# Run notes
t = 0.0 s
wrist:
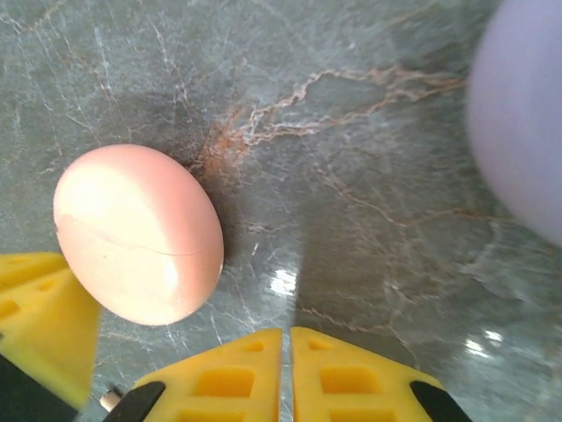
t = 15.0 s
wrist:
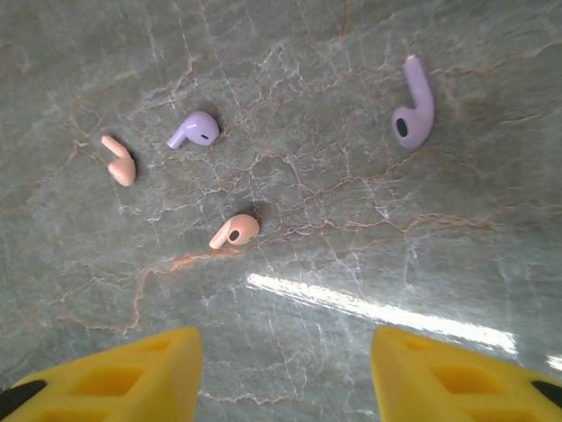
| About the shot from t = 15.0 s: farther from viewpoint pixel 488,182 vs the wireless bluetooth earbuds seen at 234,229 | the wireless bluetooth earbuds seen at 234,229 |
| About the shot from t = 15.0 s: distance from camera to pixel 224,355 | 19.9 centimeters |
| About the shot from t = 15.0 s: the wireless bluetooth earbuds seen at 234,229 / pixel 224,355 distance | 8.3 centimeters |
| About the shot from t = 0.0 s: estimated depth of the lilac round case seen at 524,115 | 4.4 centimeters |
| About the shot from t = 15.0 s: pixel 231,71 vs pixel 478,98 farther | pixel 231,71 |
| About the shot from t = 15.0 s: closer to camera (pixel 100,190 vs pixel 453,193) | pixel 453,193 |
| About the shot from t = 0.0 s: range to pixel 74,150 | 11.1 centimeters |
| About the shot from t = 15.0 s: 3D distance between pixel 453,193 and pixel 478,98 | 3.4 centimeters |
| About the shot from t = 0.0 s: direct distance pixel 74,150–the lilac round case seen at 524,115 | 11.7 centimeters |
